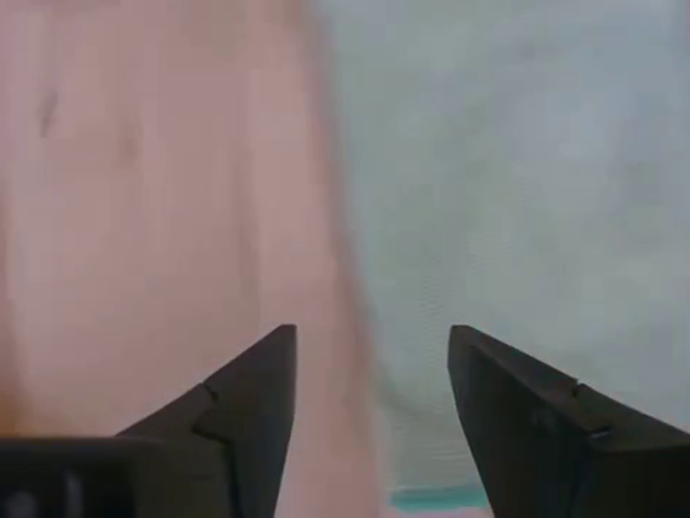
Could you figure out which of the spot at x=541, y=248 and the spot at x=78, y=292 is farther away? The farther one is the spot at x=541, y=248.
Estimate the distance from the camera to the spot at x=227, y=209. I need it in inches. Maybe 7.3 in.
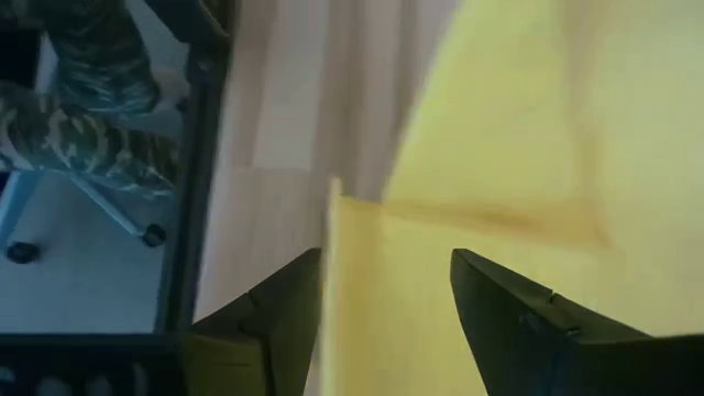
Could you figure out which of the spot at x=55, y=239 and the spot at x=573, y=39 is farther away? The farther one is the spot at x=55, y=239.
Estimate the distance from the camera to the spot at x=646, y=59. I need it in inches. Maybe 7.9 in.
